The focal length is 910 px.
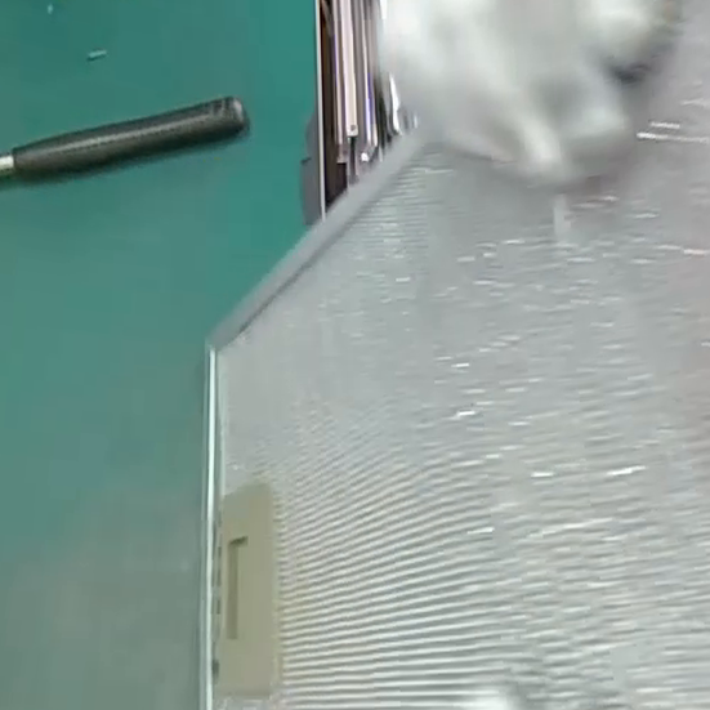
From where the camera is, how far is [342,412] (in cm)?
36.2

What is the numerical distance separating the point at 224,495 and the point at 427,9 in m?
0.280

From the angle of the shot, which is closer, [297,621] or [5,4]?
[297,621]

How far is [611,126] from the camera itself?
0.692ft

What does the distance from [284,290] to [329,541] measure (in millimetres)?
108

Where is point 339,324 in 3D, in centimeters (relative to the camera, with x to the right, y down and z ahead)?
(-0.6, -1.3, 35.9)

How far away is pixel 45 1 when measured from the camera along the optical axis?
56.5 centimetres

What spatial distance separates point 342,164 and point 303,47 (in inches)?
4.76

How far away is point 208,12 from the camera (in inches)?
23.58

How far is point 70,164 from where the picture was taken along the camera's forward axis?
0.521 meters

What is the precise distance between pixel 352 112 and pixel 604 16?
21.65 inches

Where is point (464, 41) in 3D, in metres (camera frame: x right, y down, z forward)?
(0.027, -0.078, 0.220)

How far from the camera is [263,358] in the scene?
16.52 inches

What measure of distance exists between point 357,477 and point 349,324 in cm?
5.8

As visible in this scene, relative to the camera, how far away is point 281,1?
613 mm

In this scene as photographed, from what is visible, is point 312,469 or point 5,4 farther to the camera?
point 5,4

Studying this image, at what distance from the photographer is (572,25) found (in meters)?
0.204

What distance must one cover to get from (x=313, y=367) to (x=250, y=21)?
338 mm

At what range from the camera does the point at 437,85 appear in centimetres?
23.3

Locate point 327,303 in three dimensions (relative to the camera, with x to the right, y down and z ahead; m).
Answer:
(-0.011, -0.021, 0.365)
